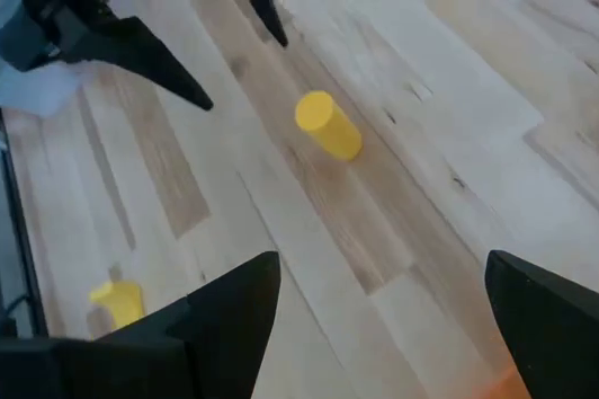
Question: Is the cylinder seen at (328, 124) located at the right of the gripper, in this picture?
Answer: nope

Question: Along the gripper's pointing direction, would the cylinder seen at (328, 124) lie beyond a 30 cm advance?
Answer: nope

